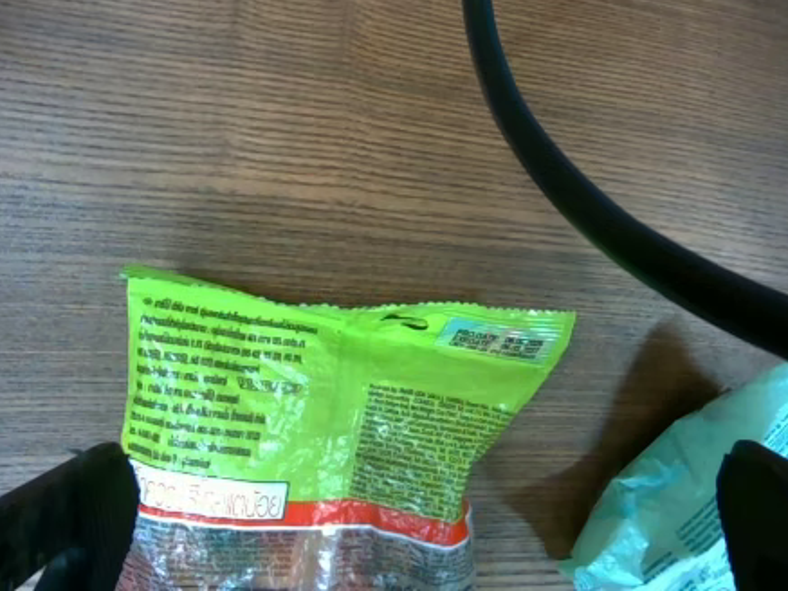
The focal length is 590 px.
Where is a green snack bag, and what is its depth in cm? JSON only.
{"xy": [318, 413], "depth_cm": 18.0}
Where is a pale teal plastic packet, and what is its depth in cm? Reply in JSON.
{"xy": [651, 545], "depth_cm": 21.3}
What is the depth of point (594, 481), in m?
0.242
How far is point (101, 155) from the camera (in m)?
0.188
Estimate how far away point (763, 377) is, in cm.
21.9
